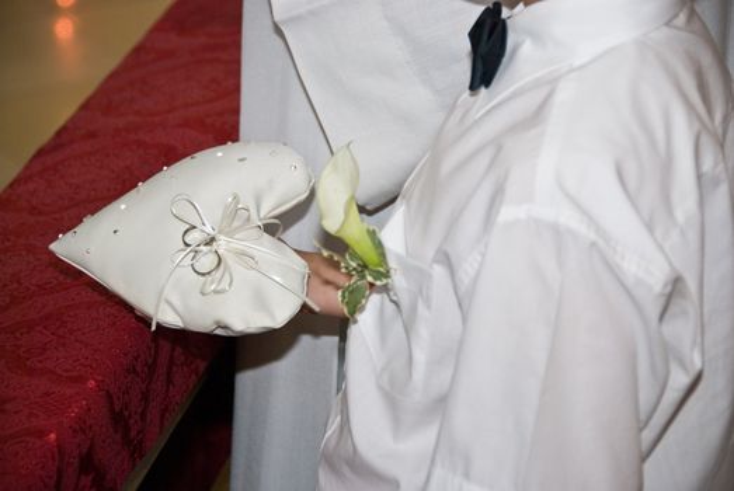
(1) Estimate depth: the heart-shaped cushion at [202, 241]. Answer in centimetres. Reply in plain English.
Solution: The heart-shaped cushion at [202, 241] appears at a camera distance of 112.6 centimetres.
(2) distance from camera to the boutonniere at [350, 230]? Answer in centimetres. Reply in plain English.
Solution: Seen from the camera, the boutonniere at [350, 230] lies at a depth of 106.1 centimetres.
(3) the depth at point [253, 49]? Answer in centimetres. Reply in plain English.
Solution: The distance from the camera to point [253, 49] is 130.3 centimetres.
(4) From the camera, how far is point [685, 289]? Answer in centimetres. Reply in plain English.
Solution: The range from the camera to point [685, 289] is 98.9 centimetres.
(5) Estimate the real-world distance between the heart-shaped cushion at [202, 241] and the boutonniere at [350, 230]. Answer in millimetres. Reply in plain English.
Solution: Measured in 3D, the distance from the heart-shaped cushion at [202, 241] to the boutonniere at [350, 230] is 143 millimetres.
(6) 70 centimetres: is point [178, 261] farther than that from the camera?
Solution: yes
